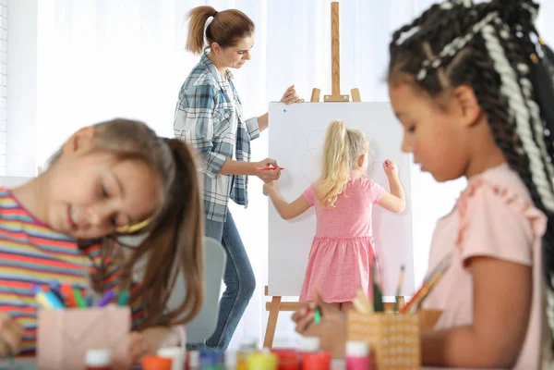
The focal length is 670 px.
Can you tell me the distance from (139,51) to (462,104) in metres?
3.72

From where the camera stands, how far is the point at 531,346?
2.60 feet

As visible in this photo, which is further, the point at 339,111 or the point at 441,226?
the point at 339,111

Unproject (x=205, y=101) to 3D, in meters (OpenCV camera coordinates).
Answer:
(-0.31, -0.36, 2.90)

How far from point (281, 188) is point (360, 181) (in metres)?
0.40

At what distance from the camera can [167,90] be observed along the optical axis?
4328mm

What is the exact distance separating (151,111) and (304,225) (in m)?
1.62

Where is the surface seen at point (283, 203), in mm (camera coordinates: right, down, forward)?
(28, 85, 3199)

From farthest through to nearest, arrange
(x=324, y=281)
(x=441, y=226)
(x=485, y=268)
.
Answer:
(x=324, y=281) → (x=441, y=226) → (x=485, y=268)

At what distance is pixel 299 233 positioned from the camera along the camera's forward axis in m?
3.20

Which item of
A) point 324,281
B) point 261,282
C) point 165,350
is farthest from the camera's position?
point 261,282

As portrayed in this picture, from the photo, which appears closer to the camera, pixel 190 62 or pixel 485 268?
pixel 485 268

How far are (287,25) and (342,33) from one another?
1.14 feet

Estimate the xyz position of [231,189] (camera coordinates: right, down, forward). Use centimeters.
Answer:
(-21, 2, 310)

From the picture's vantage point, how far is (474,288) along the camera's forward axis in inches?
32.7

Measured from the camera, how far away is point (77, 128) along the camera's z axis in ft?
14.5

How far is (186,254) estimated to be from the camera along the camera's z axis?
1179 millimetres

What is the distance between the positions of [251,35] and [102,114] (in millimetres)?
1701

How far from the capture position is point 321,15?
4.27 metres

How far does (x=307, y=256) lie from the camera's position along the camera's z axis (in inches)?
125

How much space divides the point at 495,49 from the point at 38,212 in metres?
0.77

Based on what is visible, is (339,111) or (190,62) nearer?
(339,111)

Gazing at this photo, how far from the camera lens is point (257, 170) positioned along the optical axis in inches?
118
